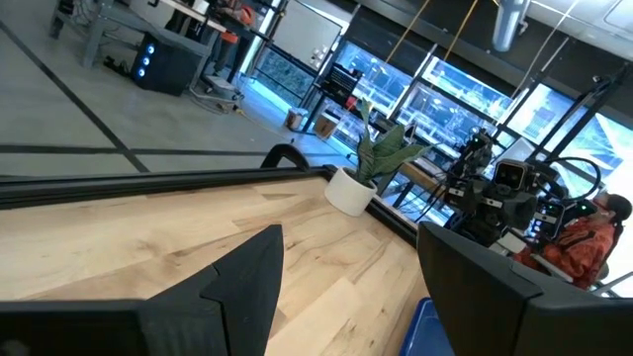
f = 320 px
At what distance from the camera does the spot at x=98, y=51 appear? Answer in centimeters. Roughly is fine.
311 cm
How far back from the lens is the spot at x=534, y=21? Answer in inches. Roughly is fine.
146 in
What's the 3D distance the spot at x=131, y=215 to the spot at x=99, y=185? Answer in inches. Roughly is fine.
2 in
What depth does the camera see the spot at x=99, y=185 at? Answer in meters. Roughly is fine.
0.34 m
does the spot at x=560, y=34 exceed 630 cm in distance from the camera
no
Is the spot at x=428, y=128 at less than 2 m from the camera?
no
